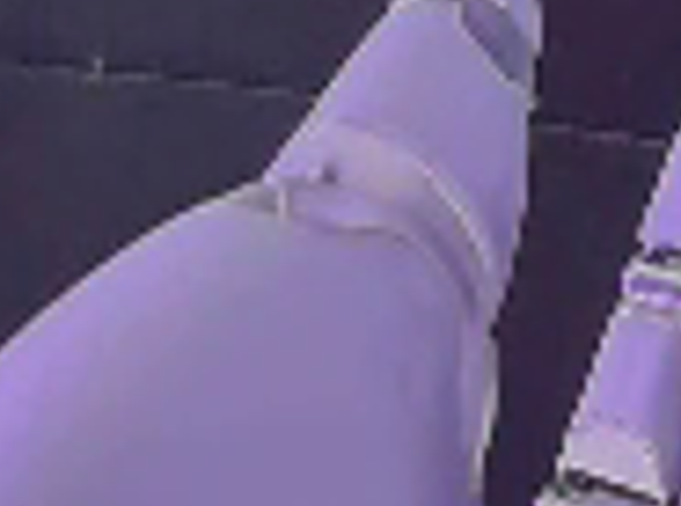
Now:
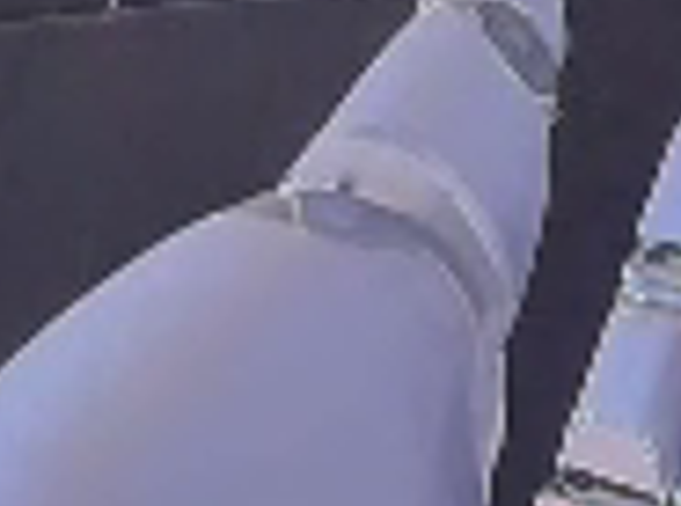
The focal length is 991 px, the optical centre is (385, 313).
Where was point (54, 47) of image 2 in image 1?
[38, 98]
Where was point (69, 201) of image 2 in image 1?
[37, 257]
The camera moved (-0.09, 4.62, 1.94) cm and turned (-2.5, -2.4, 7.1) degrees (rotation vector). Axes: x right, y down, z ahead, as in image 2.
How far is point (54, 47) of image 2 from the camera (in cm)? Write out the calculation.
Same point in image 1: (38, 98)
Lens distortion: too large to triangulate
Depth ~ 109.4 cm
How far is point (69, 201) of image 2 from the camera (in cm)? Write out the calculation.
Same point in image 1: (37, 257)
Lens distortion: too large to triangulate
Depth ~ 101.1 cm
